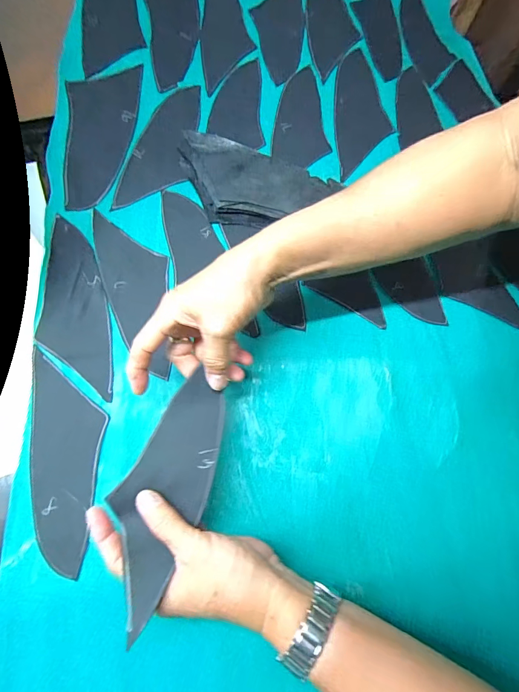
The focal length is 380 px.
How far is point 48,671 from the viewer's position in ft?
1.021

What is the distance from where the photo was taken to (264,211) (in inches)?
16.52

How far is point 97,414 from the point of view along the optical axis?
1.204 ft

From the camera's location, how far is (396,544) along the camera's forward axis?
1.142 feet

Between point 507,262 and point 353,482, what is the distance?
0.976 feet

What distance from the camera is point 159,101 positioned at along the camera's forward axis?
469 mm

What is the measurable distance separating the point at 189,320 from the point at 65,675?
0.311 metres

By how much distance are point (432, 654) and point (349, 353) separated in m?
0.237

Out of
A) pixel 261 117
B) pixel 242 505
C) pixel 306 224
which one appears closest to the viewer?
pixel 306 224

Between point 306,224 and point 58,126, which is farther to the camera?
point 58,126

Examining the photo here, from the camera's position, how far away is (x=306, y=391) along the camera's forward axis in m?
0.376

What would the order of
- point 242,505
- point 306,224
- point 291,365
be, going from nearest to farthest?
point 306,224, point 242,505, point 291,365

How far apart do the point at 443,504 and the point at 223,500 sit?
209mm

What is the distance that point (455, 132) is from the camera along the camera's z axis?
0.914 ft

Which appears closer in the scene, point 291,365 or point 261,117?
point 291,365

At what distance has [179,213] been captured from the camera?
433mm

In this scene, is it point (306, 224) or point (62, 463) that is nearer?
point (306, 224)

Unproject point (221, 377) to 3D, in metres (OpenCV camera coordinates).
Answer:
(-0.031, 0.026, 0.311)

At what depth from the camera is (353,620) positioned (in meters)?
0.248

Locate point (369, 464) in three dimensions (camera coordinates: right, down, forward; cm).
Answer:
(10.6, 11.4, 36.6)

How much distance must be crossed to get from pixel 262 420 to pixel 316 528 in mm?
107

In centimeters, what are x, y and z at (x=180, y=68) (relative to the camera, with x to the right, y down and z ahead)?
(-10.4, -36.4, 49.9)

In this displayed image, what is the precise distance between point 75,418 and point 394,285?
1.154ft
